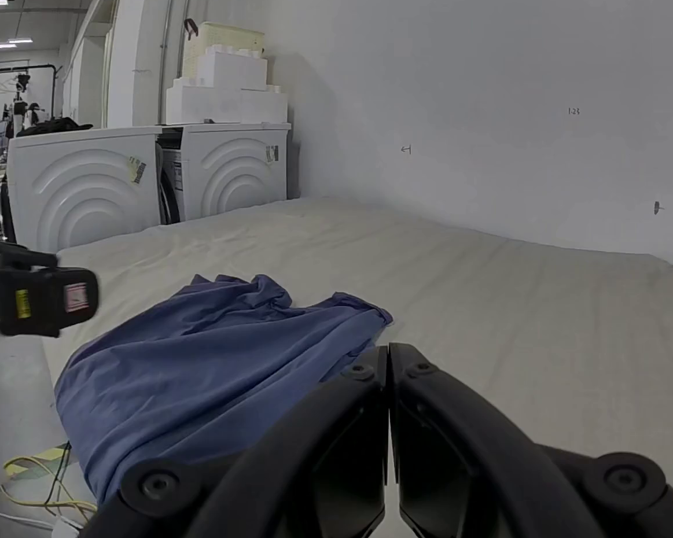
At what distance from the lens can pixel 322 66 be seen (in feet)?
4.553

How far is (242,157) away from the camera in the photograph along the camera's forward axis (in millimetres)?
1332

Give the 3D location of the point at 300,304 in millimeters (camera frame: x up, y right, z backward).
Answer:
(-68, -68, -622)

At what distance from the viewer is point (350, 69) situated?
1295 millimetres

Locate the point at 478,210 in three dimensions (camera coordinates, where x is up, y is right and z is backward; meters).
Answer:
(0.209, 0.527, -1.127)

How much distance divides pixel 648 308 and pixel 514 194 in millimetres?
649

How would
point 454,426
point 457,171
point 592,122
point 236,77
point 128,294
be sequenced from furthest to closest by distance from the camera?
point 236,77 → point 457,171 → point 592,122 → point 128,294 → point 454,426

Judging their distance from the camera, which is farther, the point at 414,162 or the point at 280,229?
the point at 414,162

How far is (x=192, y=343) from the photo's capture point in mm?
476

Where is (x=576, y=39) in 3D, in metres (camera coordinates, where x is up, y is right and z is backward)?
(0.732, 0.770, -0.683)

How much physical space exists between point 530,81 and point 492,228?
0.557 metres

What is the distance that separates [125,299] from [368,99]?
3.931 feet

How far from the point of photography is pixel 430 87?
3.584 feet

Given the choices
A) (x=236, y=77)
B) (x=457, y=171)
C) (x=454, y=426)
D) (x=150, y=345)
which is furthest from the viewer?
(x=236, y=77)

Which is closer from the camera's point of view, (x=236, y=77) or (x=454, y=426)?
(x=454, y=426)

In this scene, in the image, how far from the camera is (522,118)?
912 millimetres

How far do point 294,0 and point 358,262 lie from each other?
1.559 meters

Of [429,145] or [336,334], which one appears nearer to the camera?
[336,334]

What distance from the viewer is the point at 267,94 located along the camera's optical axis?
1381mm

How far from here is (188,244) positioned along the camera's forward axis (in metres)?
0.887

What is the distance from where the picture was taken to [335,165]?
150.8cm

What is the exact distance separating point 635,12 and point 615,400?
116.2cm

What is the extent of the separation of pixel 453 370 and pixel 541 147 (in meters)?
0.888
